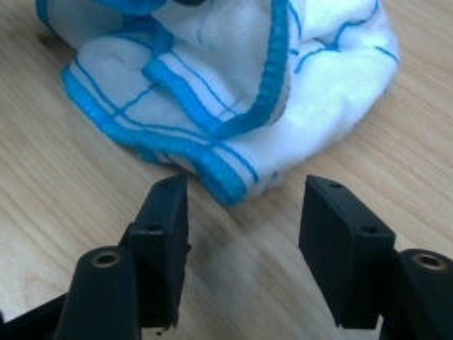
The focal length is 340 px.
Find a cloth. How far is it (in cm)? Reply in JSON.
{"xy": [227, 84], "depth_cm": 11.3}
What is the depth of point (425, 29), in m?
0.198
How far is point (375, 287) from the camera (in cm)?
7.0
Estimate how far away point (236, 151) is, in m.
0.102
